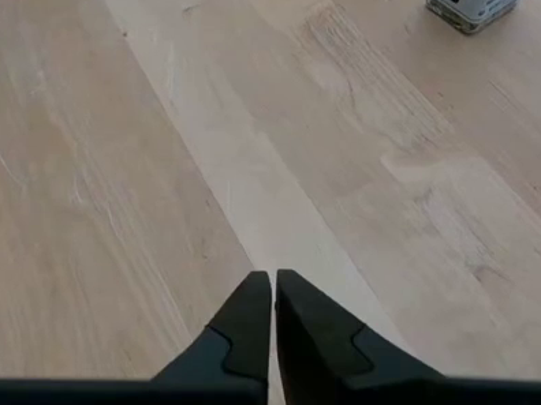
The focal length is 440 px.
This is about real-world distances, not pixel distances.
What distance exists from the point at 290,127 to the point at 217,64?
7.5cm

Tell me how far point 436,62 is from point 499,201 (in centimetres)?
9.9

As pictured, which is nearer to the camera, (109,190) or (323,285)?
(323,285)

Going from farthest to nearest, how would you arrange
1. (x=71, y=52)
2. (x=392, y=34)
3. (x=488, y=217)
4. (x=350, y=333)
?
(x=71, y=52)
(x=392, y=34)
(x=488, y=217)
(x=350, y=333)

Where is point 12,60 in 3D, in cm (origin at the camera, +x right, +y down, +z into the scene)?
(-20.4, -11.3, 33.2)

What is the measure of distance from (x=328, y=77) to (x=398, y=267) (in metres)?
0.132

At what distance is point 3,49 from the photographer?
33.9 cm

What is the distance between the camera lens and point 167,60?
1.028ft

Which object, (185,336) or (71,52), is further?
(71,52)

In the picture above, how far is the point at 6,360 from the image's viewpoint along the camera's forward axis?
0.232 metres

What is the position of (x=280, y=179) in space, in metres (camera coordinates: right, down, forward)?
(0.005, -0.014, 0.264)

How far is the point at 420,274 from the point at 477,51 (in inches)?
5.97

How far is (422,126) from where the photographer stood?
0.883ft

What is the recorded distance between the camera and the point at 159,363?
8.84 inches

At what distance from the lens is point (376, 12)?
310 millimetres

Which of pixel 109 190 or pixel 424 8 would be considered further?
pixel 424 8

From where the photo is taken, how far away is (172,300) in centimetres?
23.8

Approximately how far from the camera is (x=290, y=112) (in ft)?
0.929

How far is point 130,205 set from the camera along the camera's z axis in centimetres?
26.6

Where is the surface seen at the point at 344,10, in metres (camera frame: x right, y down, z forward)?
(0.051, -0.134, 0.315)

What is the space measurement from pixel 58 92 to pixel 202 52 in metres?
0.111

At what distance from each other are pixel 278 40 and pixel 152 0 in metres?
0.113

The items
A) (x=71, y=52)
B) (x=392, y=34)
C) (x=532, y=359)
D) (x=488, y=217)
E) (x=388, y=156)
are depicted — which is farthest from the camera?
(x=71, y=52)
